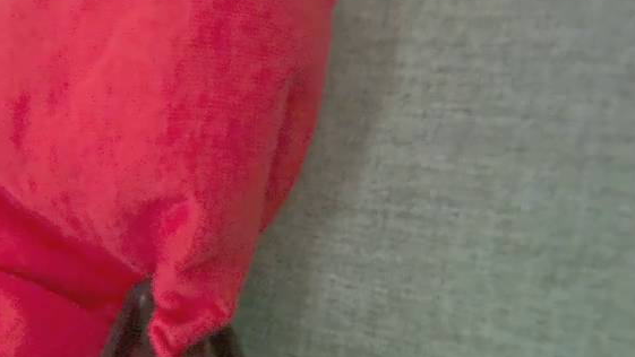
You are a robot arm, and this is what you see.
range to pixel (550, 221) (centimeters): 8.7
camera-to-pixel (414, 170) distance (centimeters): 9.4
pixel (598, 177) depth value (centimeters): 8.7
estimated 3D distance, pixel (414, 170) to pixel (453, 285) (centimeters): 1.9
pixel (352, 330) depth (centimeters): 9.1
